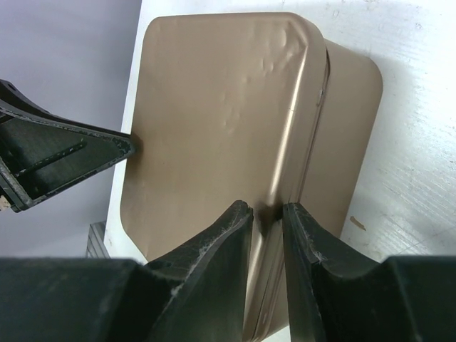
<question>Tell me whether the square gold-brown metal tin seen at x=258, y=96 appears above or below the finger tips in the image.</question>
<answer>The square gold-brown metal tin seen at x=258, y=96 appears above the finger tips in the image.</answer>
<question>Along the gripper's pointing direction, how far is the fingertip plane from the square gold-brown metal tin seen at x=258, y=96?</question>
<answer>4.0 cm in the pointing direction.</answer>
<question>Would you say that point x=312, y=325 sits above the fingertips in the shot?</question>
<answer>No.</answer>
